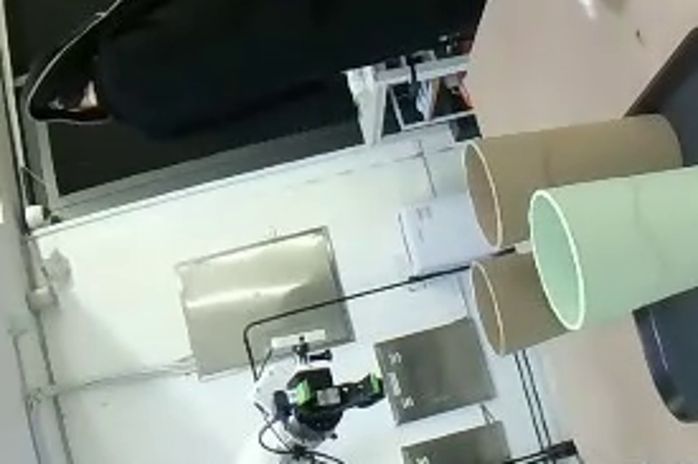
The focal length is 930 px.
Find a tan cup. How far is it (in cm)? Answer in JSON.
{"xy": [513, 166], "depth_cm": 65.4}
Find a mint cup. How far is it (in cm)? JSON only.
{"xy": [625, 242], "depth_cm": 51.0}
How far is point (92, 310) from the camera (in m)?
4.286
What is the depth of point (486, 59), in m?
1.165
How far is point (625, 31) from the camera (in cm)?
72.2
